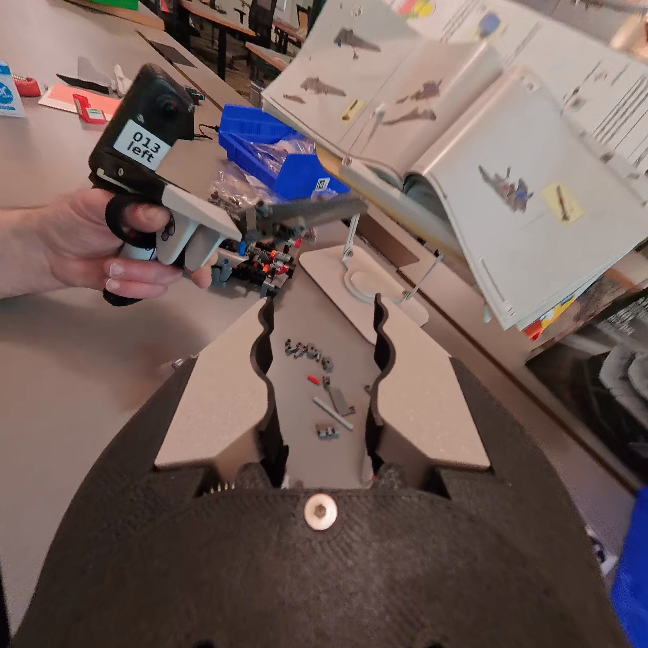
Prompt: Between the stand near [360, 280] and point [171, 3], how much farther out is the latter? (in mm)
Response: 2860 millimeters

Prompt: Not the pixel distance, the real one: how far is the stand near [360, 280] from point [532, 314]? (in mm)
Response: 254 millimeters

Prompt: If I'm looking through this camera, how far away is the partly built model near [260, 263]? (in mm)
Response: 408 millimeters

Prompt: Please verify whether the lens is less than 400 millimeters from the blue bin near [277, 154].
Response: No

